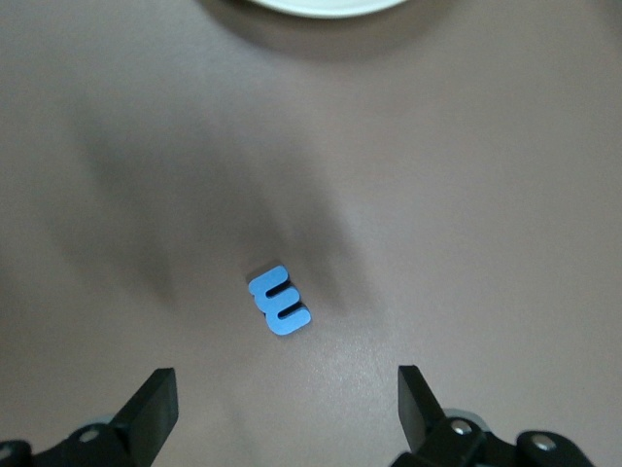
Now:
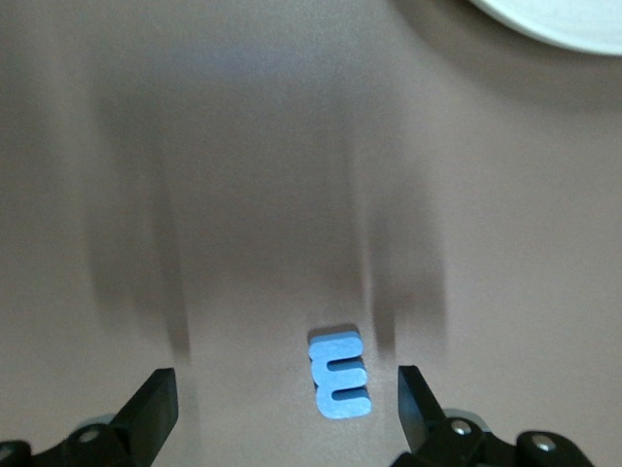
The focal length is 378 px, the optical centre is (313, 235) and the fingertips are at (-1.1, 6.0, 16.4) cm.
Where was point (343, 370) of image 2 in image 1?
[279, 294]
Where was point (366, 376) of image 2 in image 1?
[298, 292]
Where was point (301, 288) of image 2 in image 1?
[229, 246]
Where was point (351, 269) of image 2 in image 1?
[261, 219]
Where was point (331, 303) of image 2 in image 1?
[255, 249]
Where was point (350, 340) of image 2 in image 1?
[275, 269]
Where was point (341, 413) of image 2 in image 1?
[290, 328]
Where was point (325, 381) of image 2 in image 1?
[269, 308]
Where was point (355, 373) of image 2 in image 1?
[289, 293]
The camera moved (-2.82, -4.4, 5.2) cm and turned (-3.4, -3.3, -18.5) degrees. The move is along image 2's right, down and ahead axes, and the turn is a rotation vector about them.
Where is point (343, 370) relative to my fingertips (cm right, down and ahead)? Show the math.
Match in image 1: (279, 294)
Lens distortion: small
With the camera's turn undone = (279, 294) rotated by (3.4, 3.3, 18.5) degrees = (287, 261)
Parallax in y = 261 − 370 = -109 px
Pixels from centre = 261 − 235 = 26 px
Depth = (focal length × move down − pixels from centre × move ahead) ÷ parallax = (378 × (-4.4) − 26 × 5.2) ÷ (-109) = (-1663.2 − 135.2) ÷ (-109) = -1798.4 ÷ (-109) = 16.5 cm
Right of the camera = (x − centre x) × depth ÷ focal length = (343 − 313) × 16.5 ÷ 378 = 1.3 cm
Down from the camera = (y − centre y) × depth ÷ focal length = (370 − 235) × 16.5 ÷ 378 = 5.9 cm
From the fingertips = (right, down, depth) − fingertips = (1.3, 5.9, 16.5) − (-1.1, 6.0, 16.4) = (2.4, -0.1, 0.1) cm
Is that point where the fingertips would close? maybe
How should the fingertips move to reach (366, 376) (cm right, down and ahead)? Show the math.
Match in image 1: (298, 292)
Lens distortion: small
With the camera's turn undone = (298, 292) rotated by (3.4, 3.3, 18.5) degrees = (306, 265)
Parallax in y = 265 − 376 = -111 px
Pixels from centre = 265 − 235 = 30 px
Depth = (focal length × move down − pixels from centre × move ahead) ÷ parallax = (378 × (-4.4) − 30 × 5.2) ÷ (-111) = (-1663.2 − 156) ÷ (-111) = -1819.2 ÷ (-111) = 16.4 cm
Right of the camera = (x − centre x) × depth ÷ focal length = (366 − 313) × 16.4 ÷ 378 = 2.3 cm
Down from the camera = (y − centre y) × depth ÷ focal length = (376 − 235) × 16.4 ÷ 378 = 6.1 cm
From the fingertips = (right, down, depth) − fingertips = (2.3, 6.1, 16.4) − (-1.1, 6.0, 16.4) = (3.4, 0.1, 0.0) cm
Is that point where the fingertips would close? maybe
